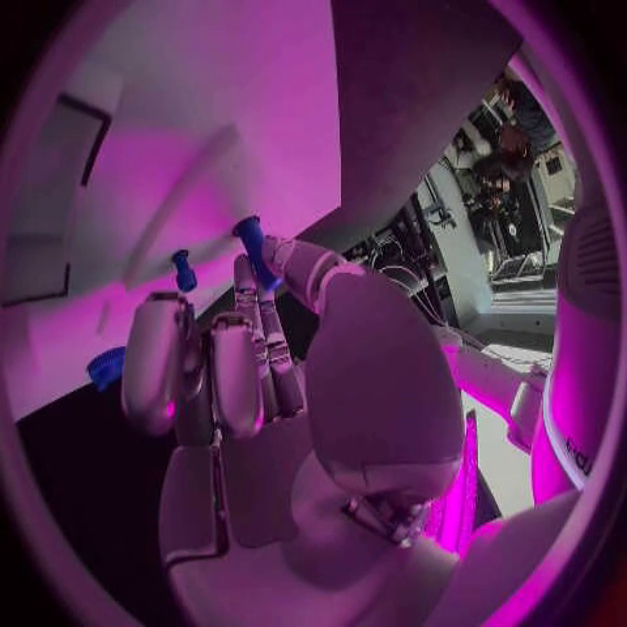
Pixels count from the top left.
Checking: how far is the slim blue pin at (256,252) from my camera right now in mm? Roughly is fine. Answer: That's 118 mm.
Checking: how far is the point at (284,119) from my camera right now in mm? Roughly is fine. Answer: That's 66 mm.
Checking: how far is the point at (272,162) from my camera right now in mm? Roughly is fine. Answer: That's 88 mm.
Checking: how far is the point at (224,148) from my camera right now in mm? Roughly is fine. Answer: That's 61 mm.
